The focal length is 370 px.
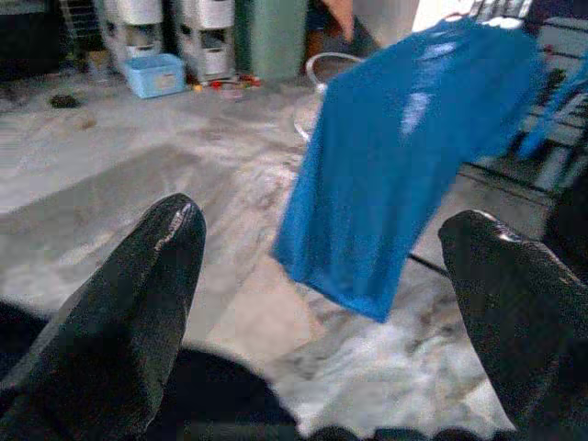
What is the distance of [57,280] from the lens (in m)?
1.04

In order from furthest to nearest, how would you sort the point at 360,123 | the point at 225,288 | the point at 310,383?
the point at 225,288 > the point at 310,383 > the point at 360,123

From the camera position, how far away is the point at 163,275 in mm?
71

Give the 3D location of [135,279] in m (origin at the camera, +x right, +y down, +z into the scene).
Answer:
(-0.028, 0.011, 0.065)

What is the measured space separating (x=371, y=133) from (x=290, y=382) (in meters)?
0.60

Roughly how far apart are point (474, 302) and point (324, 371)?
2.903ft

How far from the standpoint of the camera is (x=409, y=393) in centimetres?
87.2

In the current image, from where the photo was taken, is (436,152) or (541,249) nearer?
(541,249)

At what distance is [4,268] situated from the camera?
1.05 metres

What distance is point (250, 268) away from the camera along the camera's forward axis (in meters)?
1.12

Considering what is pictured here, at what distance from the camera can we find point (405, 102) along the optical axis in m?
0.59

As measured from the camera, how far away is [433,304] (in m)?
1.08

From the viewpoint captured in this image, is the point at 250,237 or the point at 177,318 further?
the point at 250,237

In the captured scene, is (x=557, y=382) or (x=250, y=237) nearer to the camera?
(x=557, y=382)

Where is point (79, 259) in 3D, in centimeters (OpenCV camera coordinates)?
(-63.6, 12.6, 109.5)

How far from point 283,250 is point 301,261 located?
0.182 ft

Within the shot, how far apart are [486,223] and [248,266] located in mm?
1062

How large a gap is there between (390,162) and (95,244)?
93.8cm

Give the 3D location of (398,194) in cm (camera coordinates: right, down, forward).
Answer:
(20.0, -4.4, 70.8)

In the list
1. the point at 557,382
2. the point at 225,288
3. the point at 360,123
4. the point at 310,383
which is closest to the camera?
the point at 557,382

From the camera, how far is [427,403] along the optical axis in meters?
0.86

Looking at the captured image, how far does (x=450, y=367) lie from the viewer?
3.051ft

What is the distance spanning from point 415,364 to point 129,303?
999 millimetres
